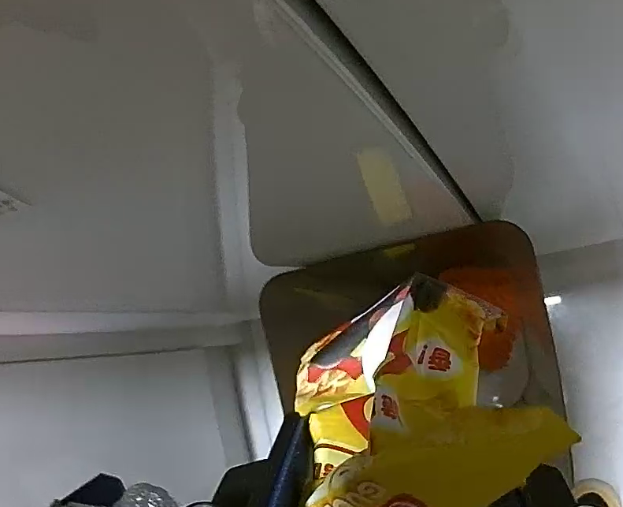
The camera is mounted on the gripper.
Please determine how far apart the surface at (144, 57) and the surface at (103, 416) are.
=> approximately 51.6 centimeters
Check: the surface at (144, 57) nearer than 21 centimeters to camera? (Y/N)
=> Y
Where along the depth axis is the surface at (103, 416), counting from the camera?
=> approximately 50.6 centimeters
